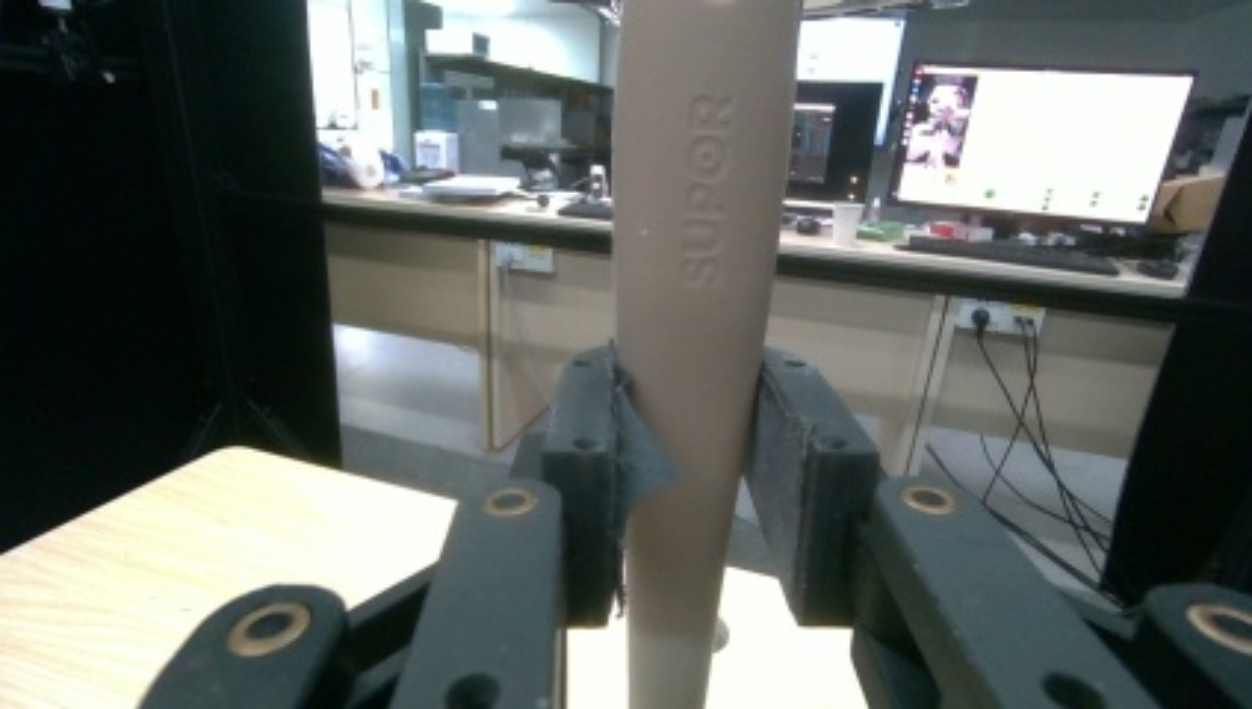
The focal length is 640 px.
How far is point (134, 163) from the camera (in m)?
1.253
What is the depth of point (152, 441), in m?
1.364
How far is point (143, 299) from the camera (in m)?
1.306
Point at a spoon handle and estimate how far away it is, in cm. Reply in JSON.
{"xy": [695, 296], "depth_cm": 9.0}
